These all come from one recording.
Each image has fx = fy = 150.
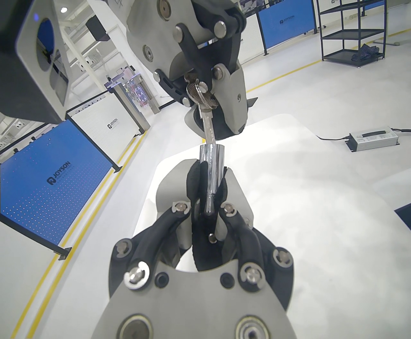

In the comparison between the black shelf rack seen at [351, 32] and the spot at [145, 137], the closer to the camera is the black shelf rack seen at [351, 32].
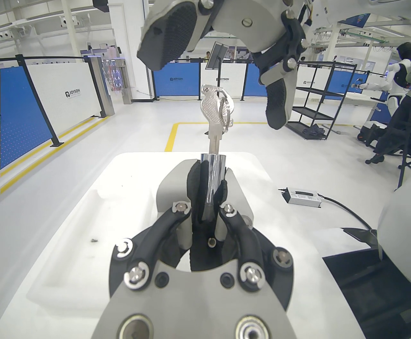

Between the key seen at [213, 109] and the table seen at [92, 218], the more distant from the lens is the table.
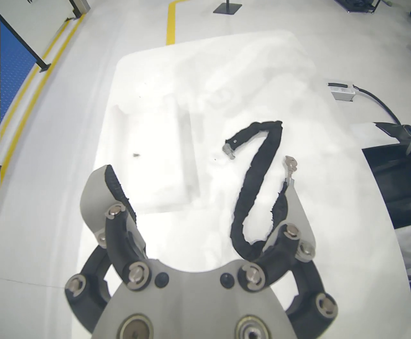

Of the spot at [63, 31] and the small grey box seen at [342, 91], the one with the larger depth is the spot at [63, 31].
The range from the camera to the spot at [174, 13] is 1.89 metres.
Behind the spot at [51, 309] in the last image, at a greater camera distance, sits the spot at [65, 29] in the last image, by 1.45 metres.
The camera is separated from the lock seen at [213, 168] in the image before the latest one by 0.11 metres.
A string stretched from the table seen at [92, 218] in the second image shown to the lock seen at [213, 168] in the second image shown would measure 0.38 metres.
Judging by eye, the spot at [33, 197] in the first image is 1.51 metres from the camera.
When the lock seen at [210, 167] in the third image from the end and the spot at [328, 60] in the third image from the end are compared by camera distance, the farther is the spot at [328, 60] in the third image from the end.
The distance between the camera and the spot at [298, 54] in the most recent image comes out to 0.42 metres.
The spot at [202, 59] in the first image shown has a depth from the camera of 0.10 metres.
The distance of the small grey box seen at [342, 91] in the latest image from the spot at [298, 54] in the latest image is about 0.98 metres.
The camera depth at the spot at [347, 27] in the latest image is 1.40 metres.
